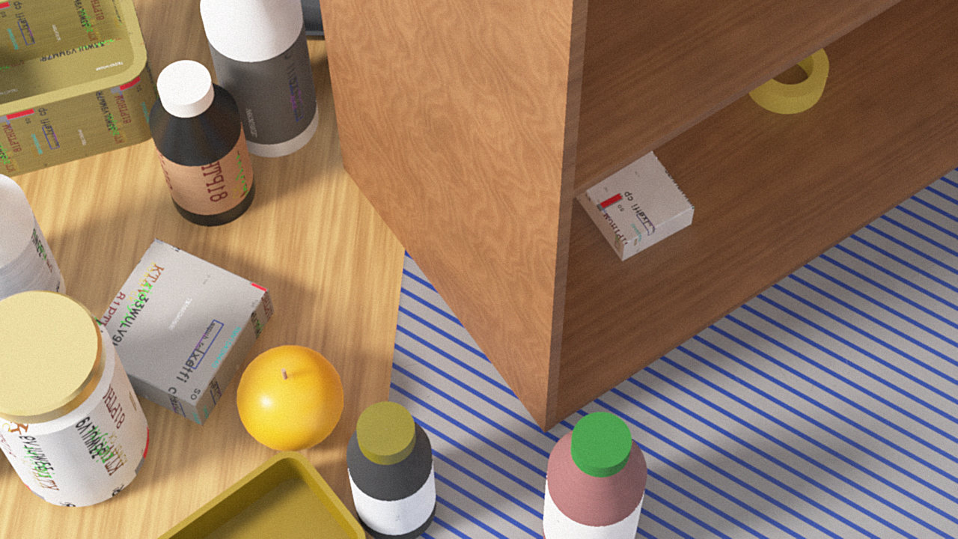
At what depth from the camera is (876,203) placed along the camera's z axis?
1083 mm

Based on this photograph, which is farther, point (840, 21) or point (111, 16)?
point (111, 16)

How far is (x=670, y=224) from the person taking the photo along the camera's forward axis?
1.06m

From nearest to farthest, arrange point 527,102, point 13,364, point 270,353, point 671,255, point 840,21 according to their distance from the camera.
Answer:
1. point 527,102
2. point 840,21
3. point 13,364
4. point 270,353
5. point 671,255

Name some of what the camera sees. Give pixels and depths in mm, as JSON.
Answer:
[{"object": "box", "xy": [184, 329], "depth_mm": 1021}]

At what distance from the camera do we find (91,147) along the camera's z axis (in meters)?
1.10

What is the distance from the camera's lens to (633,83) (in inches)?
32.06

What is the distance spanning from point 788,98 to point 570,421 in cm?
25.2

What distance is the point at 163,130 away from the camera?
3.320 feet

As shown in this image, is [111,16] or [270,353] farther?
[111,16]

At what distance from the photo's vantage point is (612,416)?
878mm

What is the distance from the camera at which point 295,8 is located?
1.01 metres

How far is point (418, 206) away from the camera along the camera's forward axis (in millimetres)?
1000

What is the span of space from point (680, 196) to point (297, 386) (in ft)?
0.86

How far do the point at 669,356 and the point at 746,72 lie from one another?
0.27 metres

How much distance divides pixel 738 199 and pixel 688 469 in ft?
0.59

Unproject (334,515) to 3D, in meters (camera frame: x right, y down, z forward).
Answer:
(-0.081, 0.138, 0.986)

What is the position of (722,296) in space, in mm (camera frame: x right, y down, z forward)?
(146, 16, 1054)
